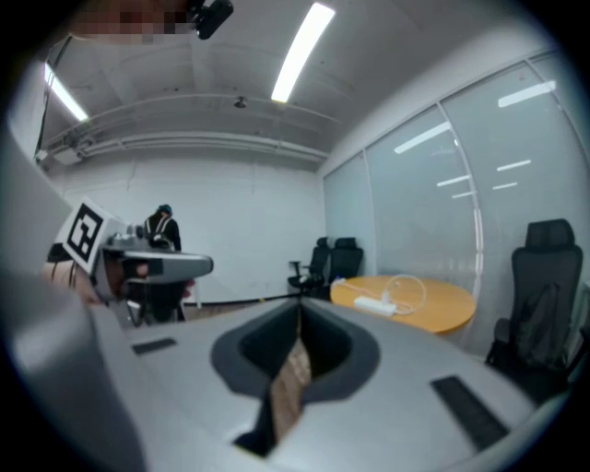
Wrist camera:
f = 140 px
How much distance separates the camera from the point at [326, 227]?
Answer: 254 centimetres
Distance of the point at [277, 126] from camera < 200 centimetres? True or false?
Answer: false
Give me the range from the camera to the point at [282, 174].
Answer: 255 centimetres
